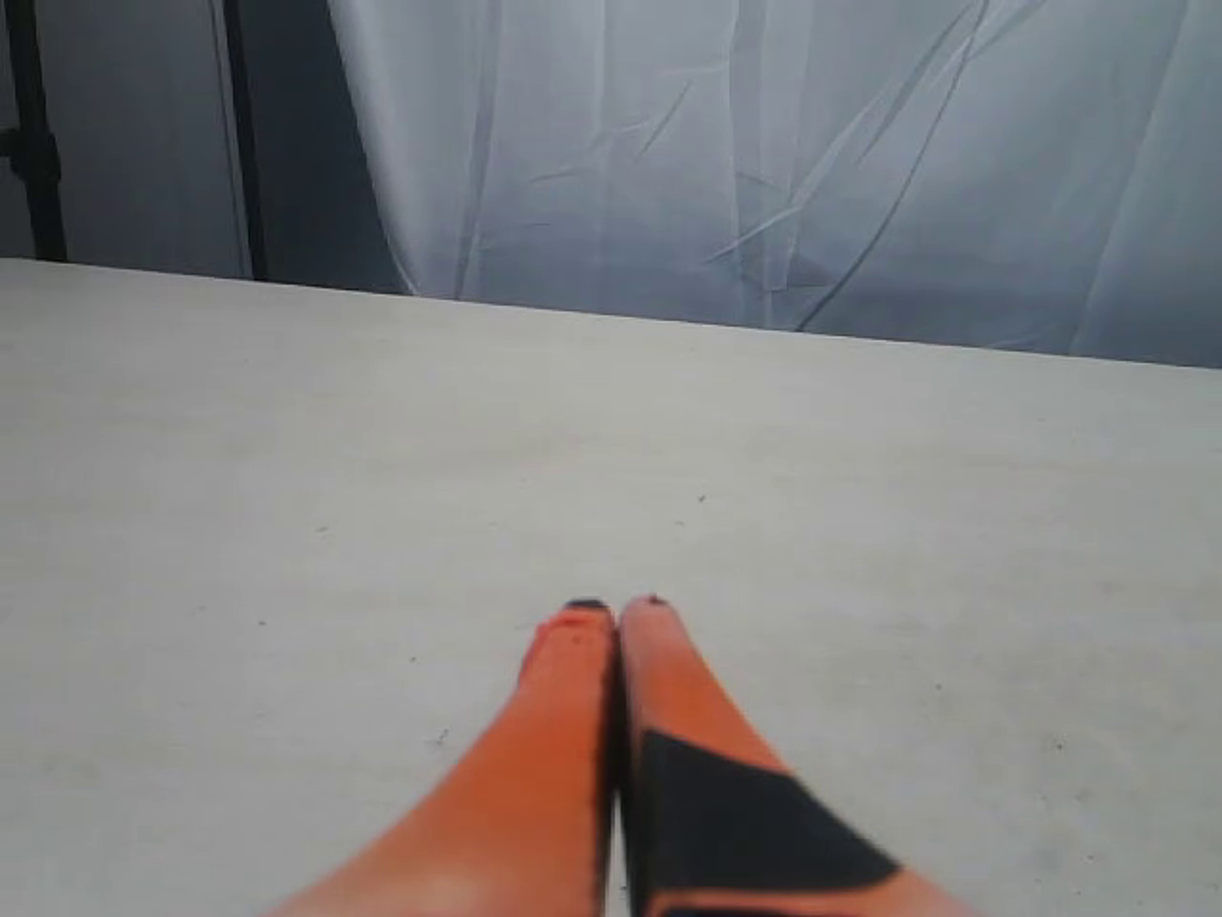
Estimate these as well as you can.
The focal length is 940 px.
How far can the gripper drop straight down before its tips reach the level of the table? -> 0.187 m
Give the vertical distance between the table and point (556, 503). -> 0.000 m
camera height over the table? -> 0.273 m
